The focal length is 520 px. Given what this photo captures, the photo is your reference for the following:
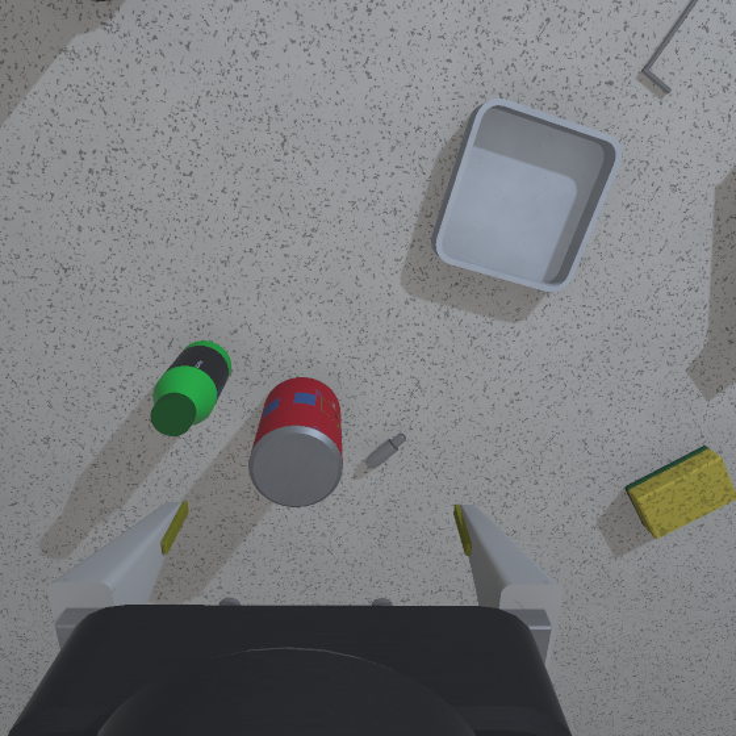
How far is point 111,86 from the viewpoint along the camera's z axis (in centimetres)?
40.6

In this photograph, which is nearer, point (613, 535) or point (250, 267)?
point (250, 267)

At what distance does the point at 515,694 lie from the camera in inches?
3.73

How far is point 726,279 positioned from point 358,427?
37.8cm

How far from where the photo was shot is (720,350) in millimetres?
521

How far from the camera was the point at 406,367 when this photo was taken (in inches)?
19.88

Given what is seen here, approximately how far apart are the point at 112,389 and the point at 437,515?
35.3 centimetres

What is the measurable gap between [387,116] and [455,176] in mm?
74

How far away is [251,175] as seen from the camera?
0.44m

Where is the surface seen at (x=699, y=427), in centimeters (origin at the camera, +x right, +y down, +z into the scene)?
(34.9, 6.3, 55.1)

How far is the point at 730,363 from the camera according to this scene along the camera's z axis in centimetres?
52.7

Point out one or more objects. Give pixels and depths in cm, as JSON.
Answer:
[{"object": "sponge", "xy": [681, 492], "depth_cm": 54.6}, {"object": "can", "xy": [297, 444], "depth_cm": 40.3}, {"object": "tray", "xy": [525, 195], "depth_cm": 45.3}, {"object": "bottle", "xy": [189, 388], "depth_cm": 40.0}, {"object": "hex key", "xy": [663, 46], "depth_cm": 41.9}, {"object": "plug", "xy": [385, 451], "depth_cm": 51.9}]

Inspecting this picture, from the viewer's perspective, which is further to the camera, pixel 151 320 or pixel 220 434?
pixel 220 434

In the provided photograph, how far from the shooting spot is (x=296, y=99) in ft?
1.37

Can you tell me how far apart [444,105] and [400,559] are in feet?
1.50

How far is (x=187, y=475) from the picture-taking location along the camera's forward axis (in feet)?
1.74

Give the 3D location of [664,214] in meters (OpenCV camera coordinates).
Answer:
(0.266, -0.137, 0.470)

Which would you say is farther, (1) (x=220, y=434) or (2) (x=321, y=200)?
(1) (x=220, y=434)
